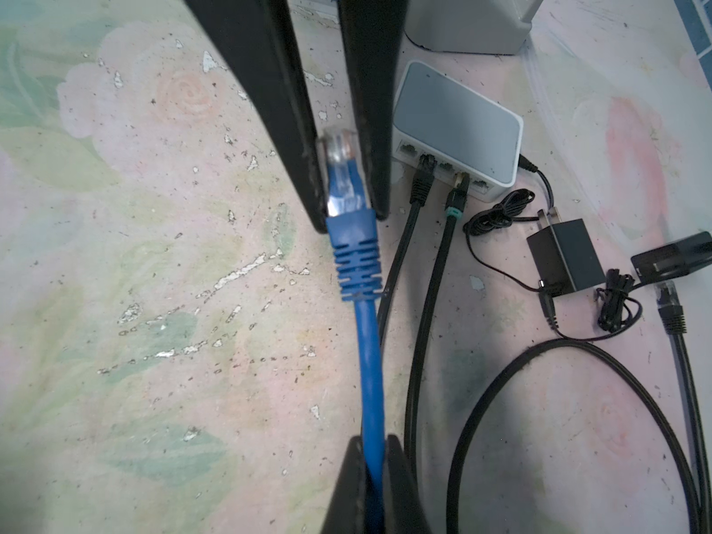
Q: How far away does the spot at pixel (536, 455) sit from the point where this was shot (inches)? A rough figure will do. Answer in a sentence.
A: The distance between the lens and the spot at pixel (536, 455) is 8 inches.
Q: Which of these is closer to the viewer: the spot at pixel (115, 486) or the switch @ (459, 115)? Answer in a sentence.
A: Looking at the spot at pixel (115, 486) and the switch @ (459, 115), what sits nearer the lens is the spot at pixel (115, 486).
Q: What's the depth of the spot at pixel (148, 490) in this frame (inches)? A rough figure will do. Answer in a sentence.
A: The spot at pixel (148, 490) sits 6 inches from the camera.
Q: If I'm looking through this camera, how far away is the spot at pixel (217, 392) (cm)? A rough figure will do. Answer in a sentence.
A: The depth of the spot at pixel (217, 392) is 16 centimetres.
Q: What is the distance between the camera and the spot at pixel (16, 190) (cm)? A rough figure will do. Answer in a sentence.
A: From where the picture was taken, the spot at pixel (16, 190) is about 17 centimetres away.
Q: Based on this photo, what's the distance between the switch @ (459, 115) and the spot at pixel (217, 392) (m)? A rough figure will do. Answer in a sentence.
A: From the switch @ (459, 115) to the spot at pixel (217, 392) it is 0.24 metres.
